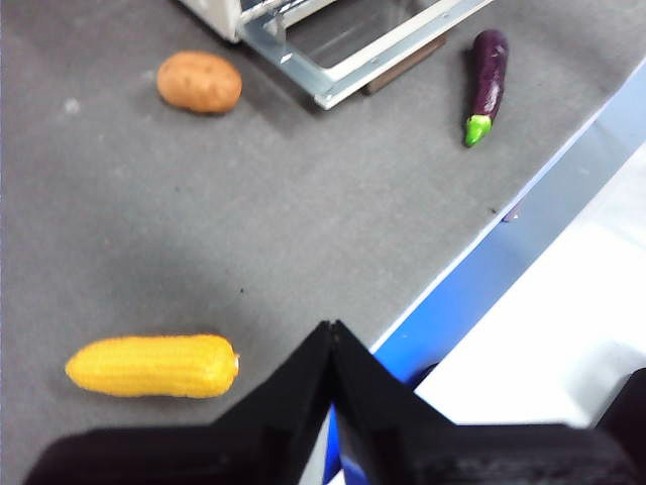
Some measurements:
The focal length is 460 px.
the table located at (x=253, y=193)/the corn cob located at (x=154, y=365) farther from lens: the table
measured depth of the potato located at (x=200, y=82): 480 millimetres
camera-to-surface at (x=402, y=203) distance: 475 millimetres
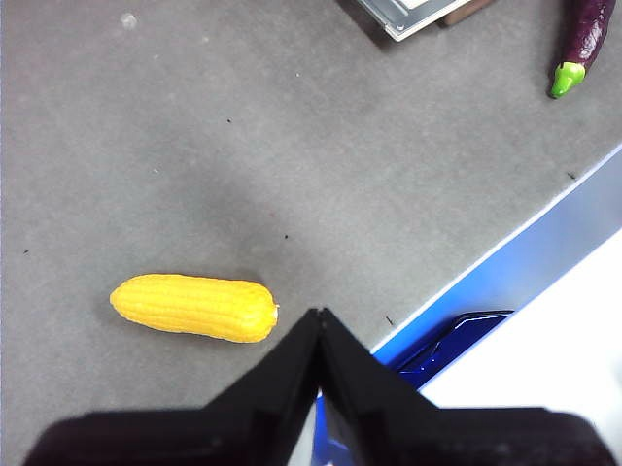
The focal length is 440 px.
the table located at (x=244, y=146)/the yellow corn cob located at (x=192, y=307) farther from lens: the table
measured depth of the surface at (x=307, y=427): 102 millimetres
camera-to-surface at (x=118, y=245) distance: 398 millimetres
